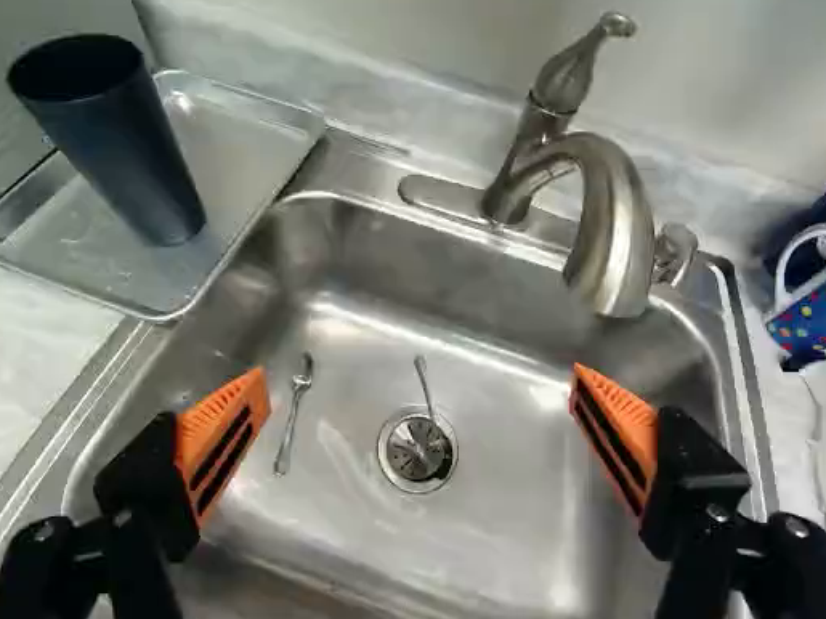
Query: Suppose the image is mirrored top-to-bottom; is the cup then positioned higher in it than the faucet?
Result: no
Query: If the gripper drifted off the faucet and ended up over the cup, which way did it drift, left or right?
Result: left
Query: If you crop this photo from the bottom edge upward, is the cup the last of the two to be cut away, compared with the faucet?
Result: yes
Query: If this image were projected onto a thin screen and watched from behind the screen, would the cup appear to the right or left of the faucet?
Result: right
